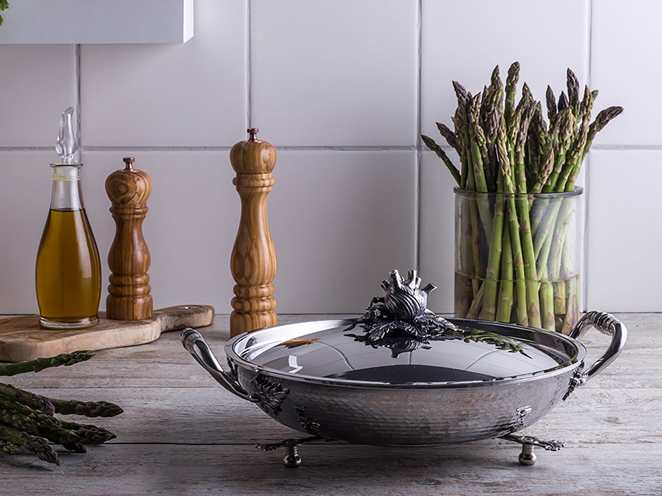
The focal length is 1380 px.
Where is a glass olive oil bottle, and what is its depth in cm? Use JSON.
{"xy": [67, 257], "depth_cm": 147.1}
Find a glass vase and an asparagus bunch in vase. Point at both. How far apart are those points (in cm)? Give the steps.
Glass vase: pixel (518, 258), depth ≈ 144.5 cm
Asparagus bunch in vase: pixel (518, 200), depth ≈ 144.6 cm
Gap across the image ≈ 6.1 cm
Depth gap = 144.6 − 144.5 = 0.1 cm
Straight-line distance = √(gap across the image² + depth gap²) = √(6.1² + 0.1²) = 6.1 cm
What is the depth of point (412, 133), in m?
1.609
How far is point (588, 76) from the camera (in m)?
1.604
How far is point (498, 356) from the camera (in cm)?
116.0
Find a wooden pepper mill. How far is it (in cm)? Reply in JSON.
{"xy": [252, 238], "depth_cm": 148.8}
